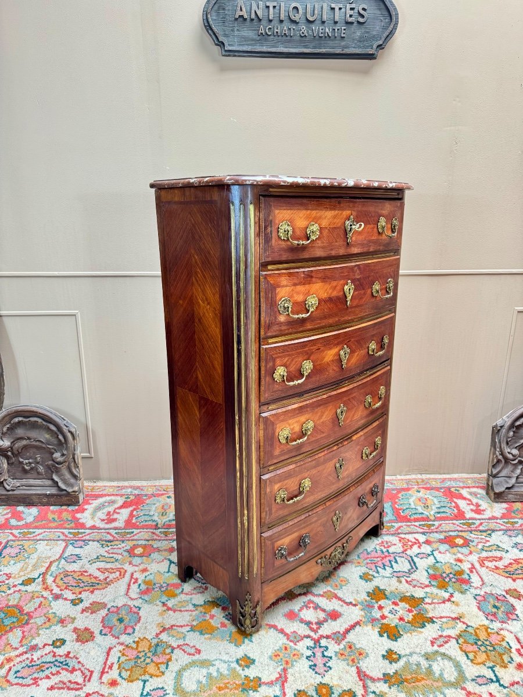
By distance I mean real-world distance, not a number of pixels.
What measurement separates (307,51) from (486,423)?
2.08 metres

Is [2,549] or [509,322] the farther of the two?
[509,322]

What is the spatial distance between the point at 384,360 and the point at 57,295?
159 cm

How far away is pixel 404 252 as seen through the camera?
7.56 ft

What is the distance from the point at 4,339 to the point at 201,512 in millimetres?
1416

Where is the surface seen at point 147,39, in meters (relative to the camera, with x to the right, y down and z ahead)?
(-0.49, -1.33, 2.01)

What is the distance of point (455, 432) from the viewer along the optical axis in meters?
2.58

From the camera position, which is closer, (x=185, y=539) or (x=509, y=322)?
(x=185, y=539)

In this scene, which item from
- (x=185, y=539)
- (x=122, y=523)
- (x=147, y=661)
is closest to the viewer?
(x=147, y=661)

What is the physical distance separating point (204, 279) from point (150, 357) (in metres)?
1.07

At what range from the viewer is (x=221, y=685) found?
1.43m

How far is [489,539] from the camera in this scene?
211 centimetres

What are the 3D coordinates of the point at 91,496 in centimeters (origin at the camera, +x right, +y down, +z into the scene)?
(-89, 77, 242)

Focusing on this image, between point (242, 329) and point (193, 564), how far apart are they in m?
1.02

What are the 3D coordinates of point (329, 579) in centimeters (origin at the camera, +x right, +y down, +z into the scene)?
(27, 94, 188)

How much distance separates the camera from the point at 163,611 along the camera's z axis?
5.62 ft

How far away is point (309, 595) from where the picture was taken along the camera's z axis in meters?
1.80

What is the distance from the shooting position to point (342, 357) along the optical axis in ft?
5.28

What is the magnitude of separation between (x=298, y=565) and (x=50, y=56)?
234 centimetres

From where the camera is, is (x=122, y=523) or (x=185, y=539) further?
(x=122, y=523)

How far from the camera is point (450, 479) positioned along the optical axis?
2590 millimetres

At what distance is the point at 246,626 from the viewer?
62.6 inches

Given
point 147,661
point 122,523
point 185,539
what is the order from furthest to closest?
point 122,523 > point 185,539 > point 147,661
